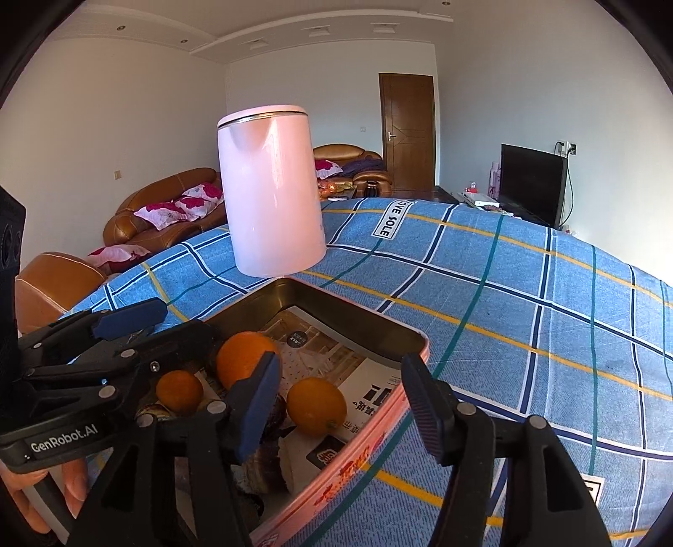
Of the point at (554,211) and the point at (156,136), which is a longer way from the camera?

the point at (156,136)

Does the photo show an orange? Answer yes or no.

yes

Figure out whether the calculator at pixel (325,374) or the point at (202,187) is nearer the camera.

calculator not found

